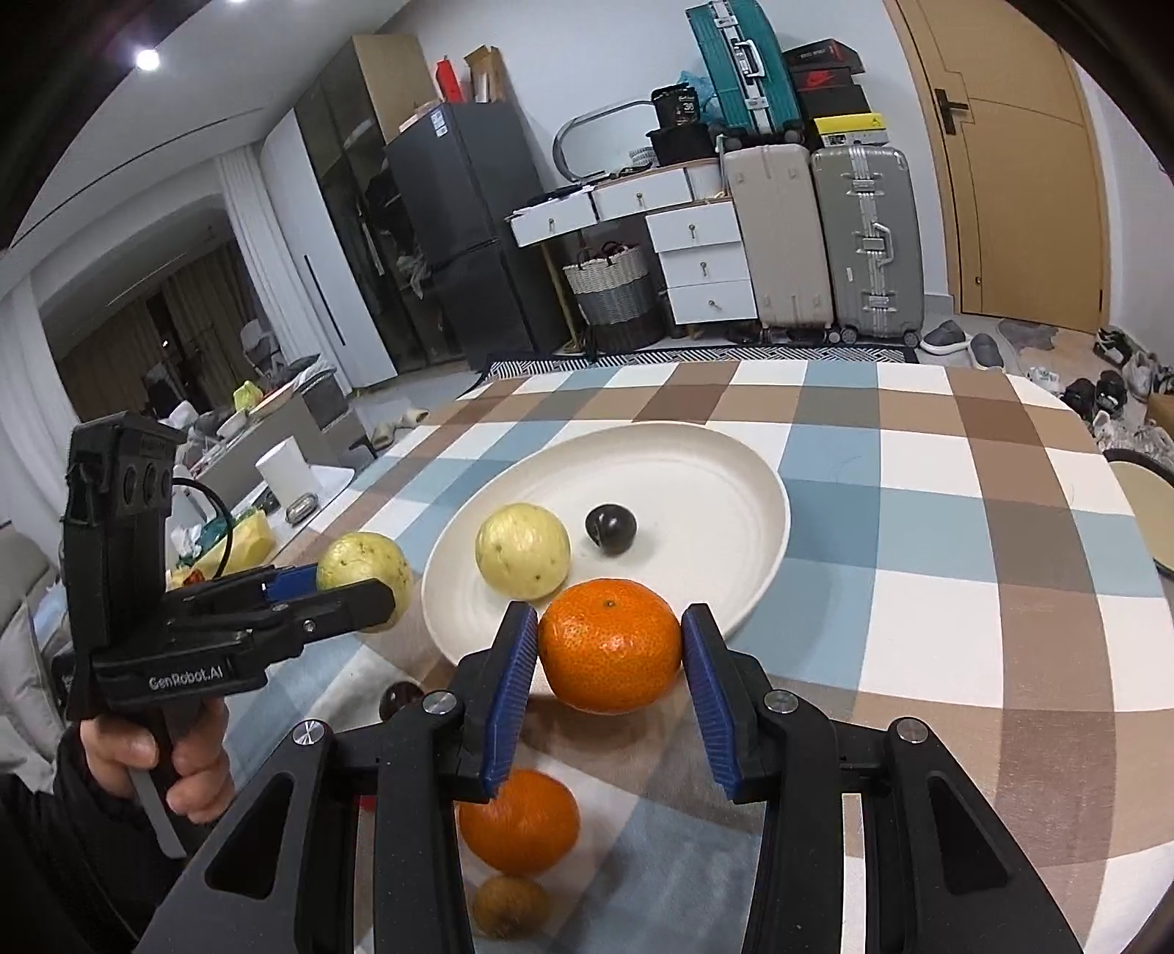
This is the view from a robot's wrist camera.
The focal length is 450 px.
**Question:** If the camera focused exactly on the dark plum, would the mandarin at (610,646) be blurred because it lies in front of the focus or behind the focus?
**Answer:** In front of the focus

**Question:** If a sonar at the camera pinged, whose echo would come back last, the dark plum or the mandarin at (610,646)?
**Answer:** The dark plum

